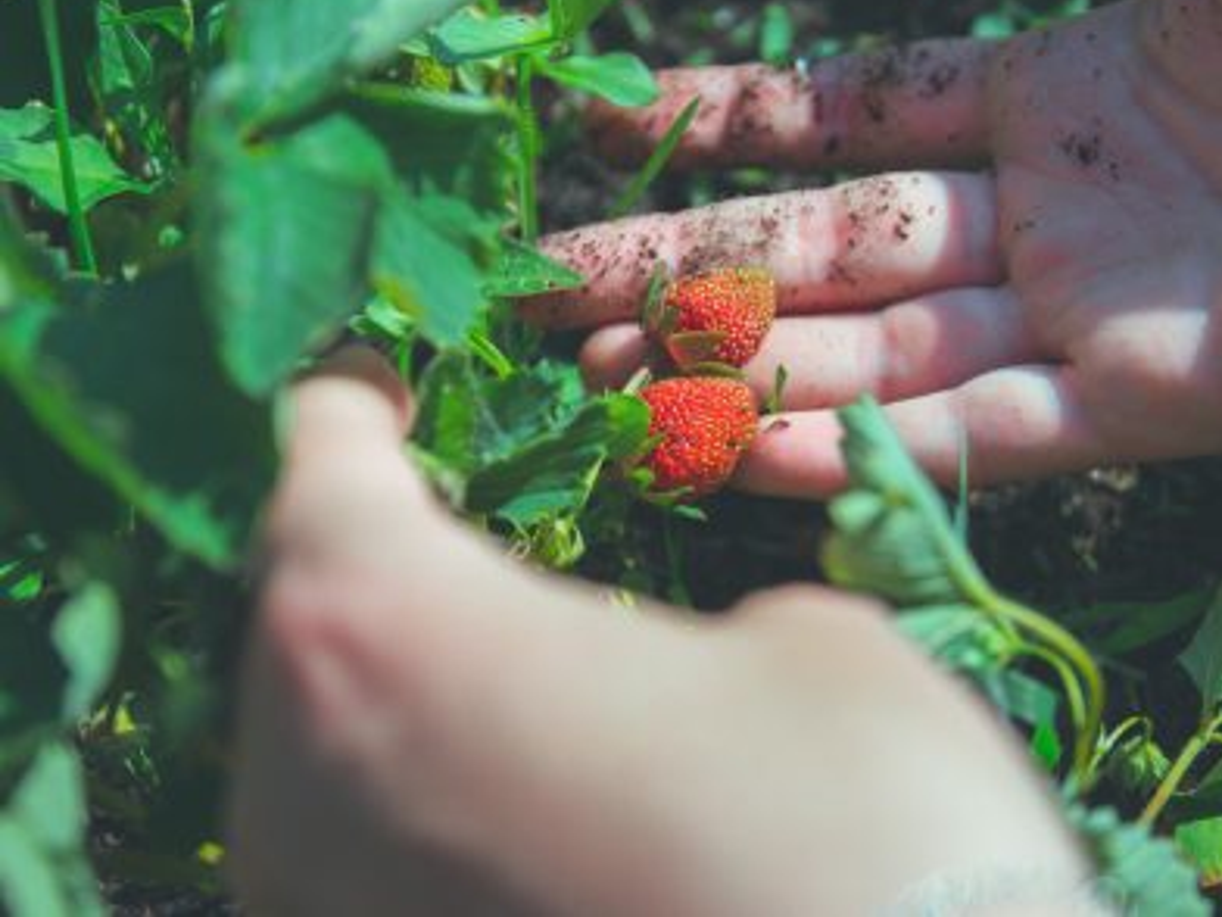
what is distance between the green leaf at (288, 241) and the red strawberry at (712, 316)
around 6.0 inches

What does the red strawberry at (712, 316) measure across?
around 0.6 inches

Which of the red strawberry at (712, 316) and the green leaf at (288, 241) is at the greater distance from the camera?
the red strawberry

